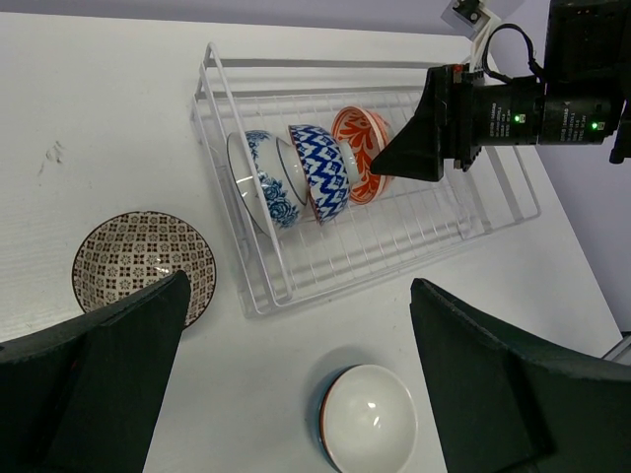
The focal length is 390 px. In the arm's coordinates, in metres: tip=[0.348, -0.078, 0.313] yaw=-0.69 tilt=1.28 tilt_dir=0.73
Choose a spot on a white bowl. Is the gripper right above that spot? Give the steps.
White bowl: pixel (370, 420)
Spot straight below the gripper: (185, 347)
Gap right in the picture ≈ 0.222 m
Gap up in the picture ≈ -0.074 m
Picture right, in the arm's axes = (cos(yaw), sin(yaw)) = (cos(-0.69), sin(-0.69)) = (0.771, -0.637)
Picture up, in the arm's axes = (-sin(yaw), cos(yaw)) = (0.637, 0.771)
Move = gap right × picture right + gap up × picture up = 0.222 × (0.771, -0.637) + (-0.074) × (0.637, 0.771) = (0.124, -0.198) m
Target = tip + move = (0.348, -0.078) + (0.124, -0.198) = (0.472, -0.276) m
Length of the move = √(0.124² + (-0.198)²) = 0.234 m
Lined up (within 0.02 m)? 0.234 ≥ 0.02, so no
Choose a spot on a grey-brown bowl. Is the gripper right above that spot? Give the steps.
Grey-brown bowl: pixel (133, 258)
Spot straight below the gripper: (185, 347)
Gap right in the picture ≈ -0.063 m
Gap up in the picture ≈ 0.080 m
Picture right, in the arm's axes = (cos(yaw), sin(yaw)) = (cos(-0.69), sin(-0.69)) = (0.771, -0.637)
Picture up, in the arm's axes = (-sin(yaw), cos(yaw)) = (0.637, 0.771)
Move = gap right × picture right + gap up × picture up = -0.063 × (0.771, -0.637) + 0.080 × (0.637, 0.771) = (0.002, 0.102) m
Target = tip + move = (0.348, -0.078) + (0.002, 0.102) = (0.350, 0.024) m
Length of the move = √(0.002² + 0.102²) = 0.102 m
Lined up (within 0.02 m)? 0.102 ≥ 0.02, so no
